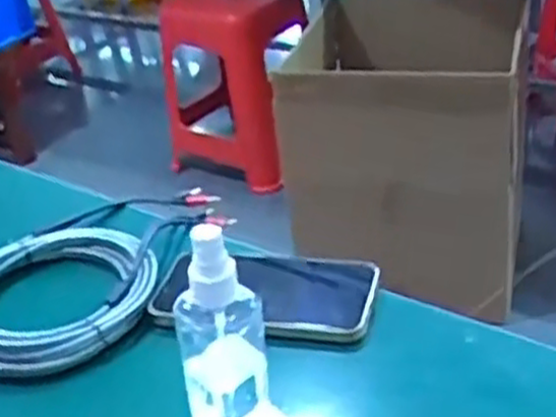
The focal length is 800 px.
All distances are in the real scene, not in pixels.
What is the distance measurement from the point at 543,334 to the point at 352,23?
30.82 inches

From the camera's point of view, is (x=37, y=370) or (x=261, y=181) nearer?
(x=37, y=370)

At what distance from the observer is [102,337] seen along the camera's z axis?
51.8cm

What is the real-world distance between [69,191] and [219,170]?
1.485 meters

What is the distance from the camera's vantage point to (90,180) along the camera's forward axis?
2500 millimetres

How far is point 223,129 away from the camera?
2607 millimetres

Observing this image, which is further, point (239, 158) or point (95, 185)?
point (95, 185)

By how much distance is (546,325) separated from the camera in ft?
4.902

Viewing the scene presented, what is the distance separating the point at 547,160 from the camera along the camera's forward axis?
6.538 ft

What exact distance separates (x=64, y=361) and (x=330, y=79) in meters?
0.948

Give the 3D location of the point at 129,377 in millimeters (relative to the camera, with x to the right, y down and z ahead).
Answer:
(-95, 108, 511)

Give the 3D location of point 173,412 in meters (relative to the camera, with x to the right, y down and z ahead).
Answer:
(-0.064, 0.126, 0.491)

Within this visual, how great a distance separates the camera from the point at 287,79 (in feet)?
4.628

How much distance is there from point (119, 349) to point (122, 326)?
0.015 m

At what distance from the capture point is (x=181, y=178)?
2.210m

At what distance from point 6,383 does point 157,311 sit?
10.4 cm

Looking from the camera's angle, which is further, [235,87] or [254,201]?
[254,201]

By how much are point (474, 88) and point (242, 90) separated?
0.821 metres

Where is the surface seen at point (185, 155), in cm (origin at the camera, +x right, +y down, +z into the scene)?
(-24.9, -14.3, 218.6)

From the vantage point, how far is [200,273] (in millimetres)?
385

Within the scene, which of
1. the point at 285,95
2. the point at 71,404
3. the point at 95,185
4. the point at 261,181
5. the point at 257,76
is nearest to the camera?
the point at 71,404

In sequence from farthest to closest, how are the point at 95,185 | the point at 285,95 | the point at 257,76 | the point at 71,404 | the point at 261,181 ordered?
the point at 95,185, the point at 261,181, the point at 257,76, the point at 285,95, the point at 71,404

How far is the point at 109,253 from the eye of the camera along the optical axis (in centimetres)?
61.0
